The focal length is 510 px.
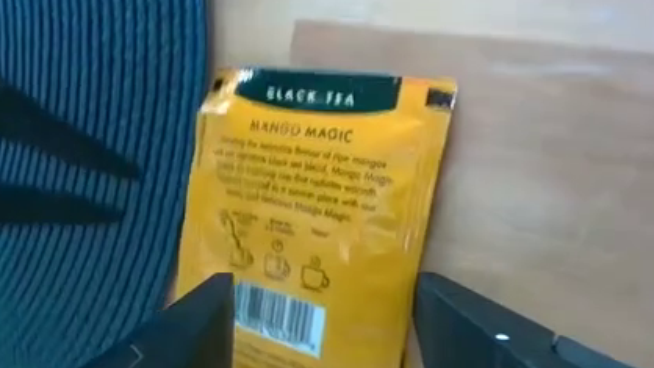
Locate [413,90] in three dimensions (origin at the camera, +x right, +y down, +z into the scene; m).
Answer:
(0.018, -0.020, 0.111)

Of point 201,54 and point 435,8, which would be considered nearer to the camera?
point 435,8

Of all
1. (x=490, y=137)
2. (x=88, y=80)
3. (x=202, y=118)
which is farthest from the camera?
(x=88, y=80)

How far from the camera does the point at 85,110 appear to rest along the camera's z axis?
15.9 cm

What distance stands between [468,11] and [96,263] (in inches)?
5.14

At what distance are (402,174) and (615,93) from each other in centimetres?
4.1

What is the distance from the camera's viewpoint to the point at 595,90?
0.325 feet

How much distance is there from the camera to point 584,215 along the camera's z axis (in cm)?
10.0

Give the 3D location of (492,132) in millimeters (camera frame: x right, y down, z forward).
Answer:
(33, -10, 107)

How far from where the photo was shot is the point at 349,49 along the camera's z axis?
4.76 inches

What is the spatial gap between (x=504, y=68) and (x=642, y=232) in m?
0.040

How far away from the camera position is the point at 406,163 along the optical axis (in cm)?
10.9

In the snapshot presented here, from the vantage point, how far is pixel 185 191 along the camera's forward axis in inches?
5.49

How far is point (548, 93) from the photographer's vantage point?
10.3 cm

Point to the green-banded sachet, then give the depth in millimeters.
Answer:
(313, 201), 117 millimeters

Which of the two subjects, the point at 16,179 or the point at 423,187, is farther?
the point at 16,179

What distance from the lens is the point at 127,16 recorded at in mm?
150
